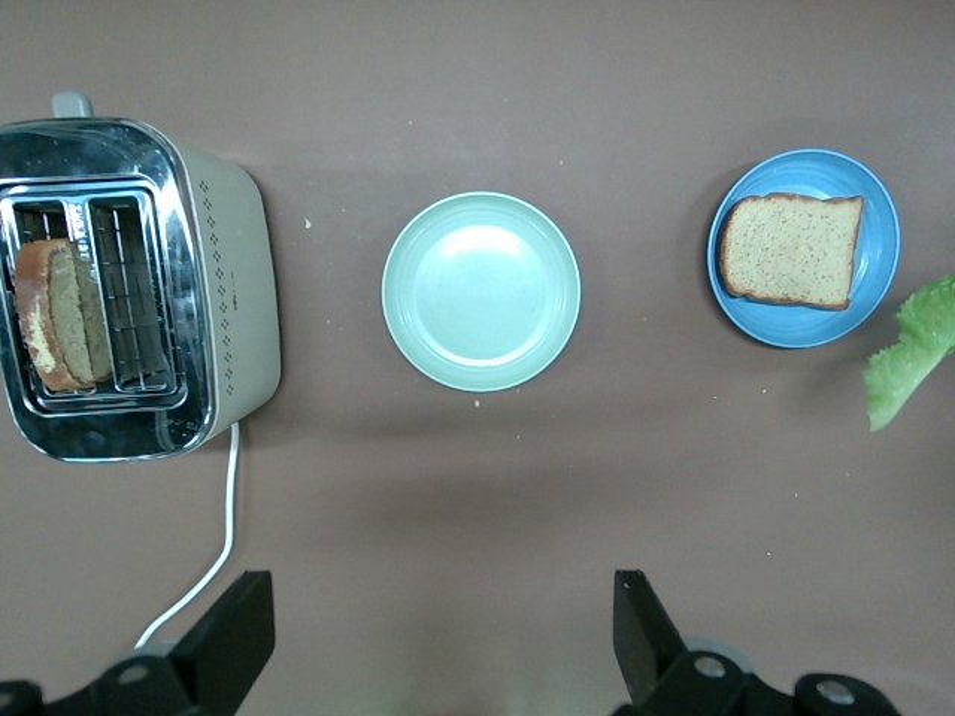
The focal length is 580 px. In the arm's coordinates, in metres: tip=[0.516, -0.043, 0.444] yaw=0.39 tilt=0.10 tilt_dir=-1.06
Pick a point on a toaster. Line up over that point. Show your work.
Toaster: at (164, 220)
Going straight down, the gripper lands at: (467, 346)
Offset right in the image: about -0.209 m
Offset up in the image: about 0.121 m
Image right, in the arm's axes = (cos(yaw), sin(yaw)) = (cos(0.39), sin(0.39)) = (0.925, 0.380)
Image up, in the arm's axes = (-sin(yaw), cos(yaw)) = (-0.380, 0.925)
Move = offset right * image right + offset up * image up = -0.209 * (0.925, 0.380) + 0.121 * (-0.380, 0.925) = (-0.239, 0.033) m
Target = tip + move = (0.516, -0.043) + (-0.239, 0.033) = (0.277, -0.010) m
Length of the move = sqrt((-0.239)^2 + 0.033^2) = 0.241 m
Lined up already (within 0.02 m)? 0.241 >= 0.02, so no
